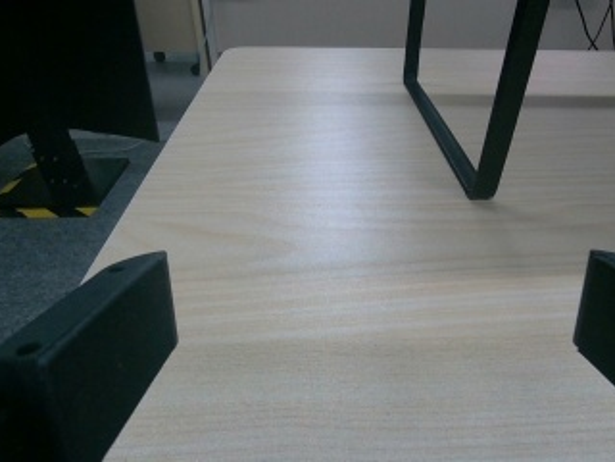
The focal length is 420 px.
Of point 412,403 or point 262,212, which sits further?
point 262,212

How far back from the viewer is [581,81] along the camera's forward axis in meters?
0.419

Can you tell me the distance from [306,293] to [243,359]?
0.041 metres

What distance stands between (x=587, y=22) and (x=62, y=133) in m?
1.762

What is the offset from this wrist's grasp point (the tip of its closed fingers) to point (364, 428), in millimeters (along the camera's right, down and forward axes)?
(1, 57, 23)

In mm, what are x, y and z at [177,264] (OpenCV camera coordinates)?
(-61, 16, 202)

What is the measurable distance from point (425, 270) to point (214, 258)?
10.1 centimetres

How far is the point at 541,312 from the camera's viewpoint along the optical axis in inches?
6.75

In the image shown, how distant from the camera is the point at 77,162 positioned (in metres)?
1.316

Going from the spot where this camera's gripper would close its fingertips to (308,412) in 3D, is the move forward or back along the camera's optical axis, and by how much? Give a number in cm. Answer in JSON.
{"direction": "forward", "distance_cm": 2.8}

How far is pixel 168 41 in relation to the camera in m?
1.506

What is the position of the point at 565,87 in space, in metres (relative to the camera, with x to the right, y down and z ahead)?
(0.261, -0.145, 0.401)

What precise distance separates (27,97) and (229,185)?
119.3 centimetres

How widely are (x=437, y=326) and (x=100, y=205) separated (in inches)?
53.27

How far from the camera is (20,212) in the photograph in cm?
128.4

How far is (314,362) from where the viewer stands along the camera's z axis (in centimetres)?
15.6

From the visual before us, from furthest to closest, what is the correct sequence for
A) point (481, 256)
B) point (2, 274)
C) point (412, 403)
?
point (2, 274) → point (481, 256) → point (412, 403)

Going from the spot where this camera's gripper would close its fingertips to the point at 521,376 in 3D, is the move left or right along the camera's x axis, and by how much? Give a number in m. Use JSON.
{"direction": "right", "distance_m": 0.061}

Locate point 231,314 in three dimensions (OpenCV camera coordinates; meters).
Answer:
(-0.031, 0.035, 0.176)

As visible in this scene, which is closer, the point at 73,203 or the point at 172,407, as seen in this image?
the point at 172,407

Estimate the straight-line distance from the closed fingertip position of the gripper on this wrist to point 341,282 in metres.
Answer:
0.079

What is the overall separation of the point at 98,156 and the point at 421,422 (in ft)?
5.425

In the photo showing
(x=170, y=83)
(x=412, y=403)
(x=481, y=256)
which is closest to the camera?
(x=412, y=403)

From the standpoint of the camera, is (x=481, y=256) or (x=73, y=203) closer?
(x=481, y=256)

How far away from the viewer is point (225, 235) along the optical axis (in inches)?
8.64

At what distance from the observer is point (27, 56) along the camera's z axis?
44.38 inches

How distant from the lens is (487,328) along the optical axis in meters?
0.166
